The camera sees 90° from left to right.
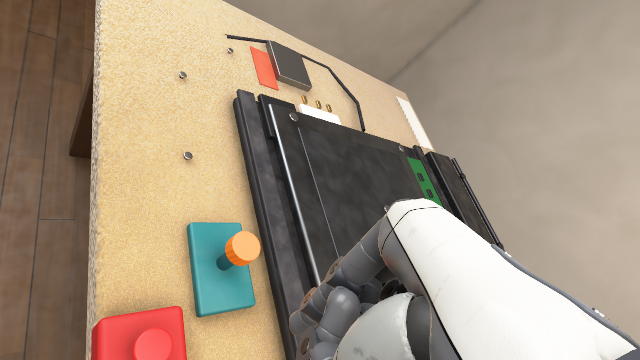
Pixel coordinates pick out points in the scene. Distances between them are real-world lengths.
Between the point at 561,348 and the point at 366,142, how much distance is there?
857 mm

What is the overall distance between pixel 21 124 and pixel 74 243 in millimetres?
468

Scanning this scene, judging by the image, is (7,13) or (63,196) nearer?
(63,196)

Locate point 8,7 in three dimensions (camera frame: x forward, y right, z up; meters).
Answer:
(1.288, -1.247, 0.691)

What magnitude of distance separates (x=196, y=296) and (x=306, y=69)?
2.572 feet

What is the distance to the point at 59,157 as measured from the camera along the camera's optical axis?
113.2 cm

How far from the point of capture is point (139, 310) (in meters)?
0.410

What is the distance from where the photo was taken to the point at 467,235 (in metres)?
0.106

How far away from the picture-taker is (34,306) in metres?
0.900

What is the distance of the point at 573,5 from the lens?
6.833ft

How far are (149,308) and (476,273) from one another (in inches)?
17.63

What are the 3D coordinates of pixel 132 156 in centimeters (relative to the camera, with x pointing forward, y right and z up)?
(50.8, -29.6, 3.7)

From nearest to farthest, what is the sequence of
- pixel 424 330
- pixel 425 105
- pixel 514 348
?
pixel 514 348 → pixel 424 330 → pixel 425 105

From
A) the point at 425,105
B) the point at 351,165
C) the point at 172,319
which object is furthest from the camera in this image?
the point at 425,105

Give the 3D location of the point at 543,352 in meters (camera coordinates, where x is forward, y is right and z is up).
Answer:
(0.062, 0.043, -0.033)

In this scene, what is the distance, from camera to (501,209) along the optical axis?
227.7cm

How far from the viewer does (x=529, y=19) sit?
226.3 cm

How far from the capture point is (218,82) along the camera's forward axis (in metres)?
0.726

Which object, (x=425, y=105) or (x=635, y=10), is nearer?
(x=635, y=10)

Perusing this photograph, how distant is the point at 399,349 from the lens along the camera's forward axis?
0.285 feet

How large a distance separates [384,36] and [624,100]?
160.9cm

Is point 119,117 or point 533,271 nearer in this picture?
point 119,117

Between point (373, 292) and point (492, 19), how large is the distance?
291.8 centimetres
